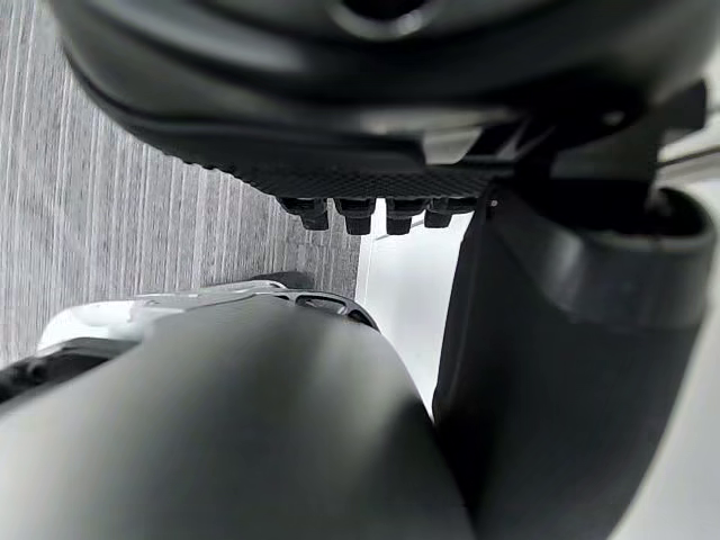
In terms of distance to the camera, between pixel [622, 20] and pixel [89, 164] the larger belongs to pixel [89, 164].
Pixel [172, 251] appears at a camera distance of 569mm.
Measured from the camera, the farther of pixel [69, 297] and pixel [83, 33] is pixel [69, 297].
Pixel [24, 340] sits 526mm from the camera.
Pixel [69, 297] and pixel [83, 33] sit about 674mm from each other.
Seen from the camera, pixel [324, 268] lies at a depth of 632mm.
